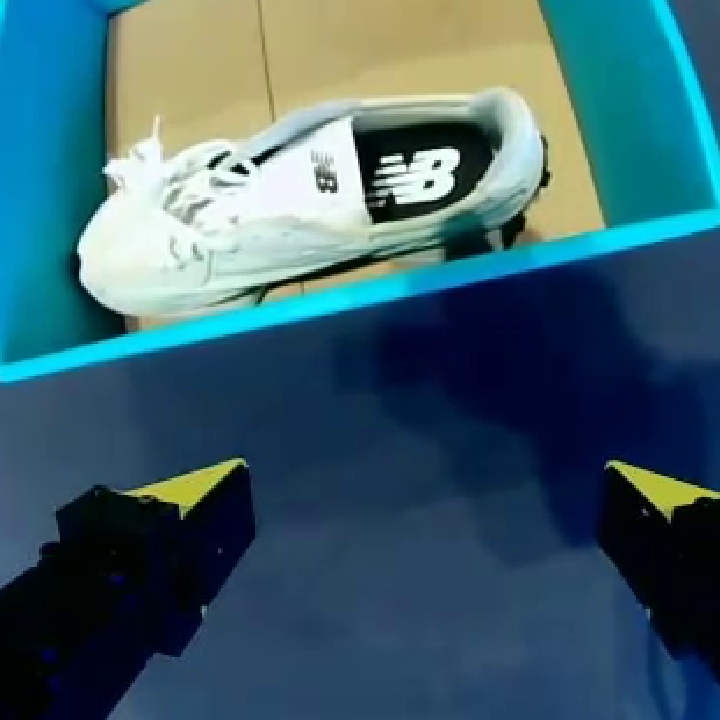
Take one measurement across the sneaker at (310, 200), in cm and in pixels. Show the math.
Real size ≈ 8.0 cm
Endpoints: (300, 113), (320, 274)
Size in the image = √((320 - 300)² + (274 - 113)²) = 162 px
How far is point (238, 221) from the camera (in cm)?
22.6
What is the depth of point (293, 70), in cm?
31.8
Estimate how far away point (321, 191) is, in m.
0.217
